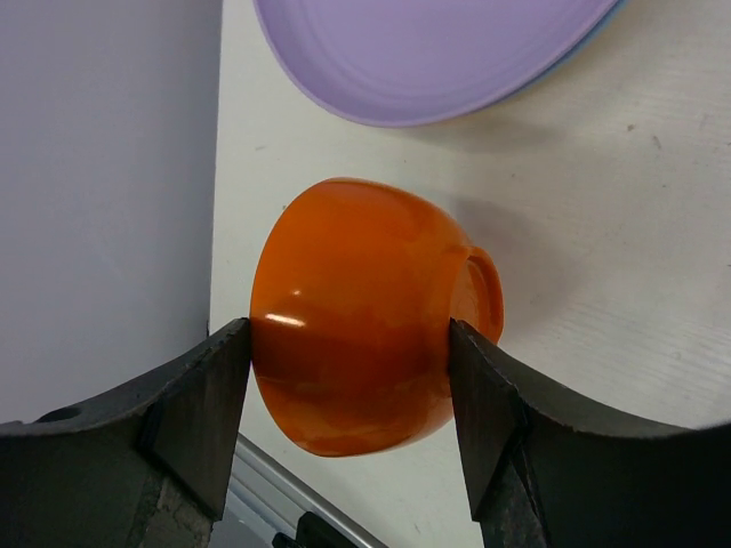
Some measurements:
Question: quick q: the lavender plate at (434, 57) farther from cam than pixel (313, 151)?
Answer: no

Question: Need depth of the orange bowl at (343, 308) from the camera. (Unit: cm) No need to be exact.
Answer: about 13 cm

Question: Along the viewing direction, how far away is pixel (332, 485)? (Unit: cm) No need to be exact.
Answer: about 36 cm

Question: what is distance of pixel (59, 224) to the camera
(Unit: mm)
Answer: about 322 mm

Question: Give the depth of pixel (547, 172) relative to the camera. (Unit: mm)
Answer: about 215 mm

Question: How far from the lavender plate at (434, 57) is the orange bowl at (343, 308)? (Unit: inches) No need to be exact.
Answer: about 5 in

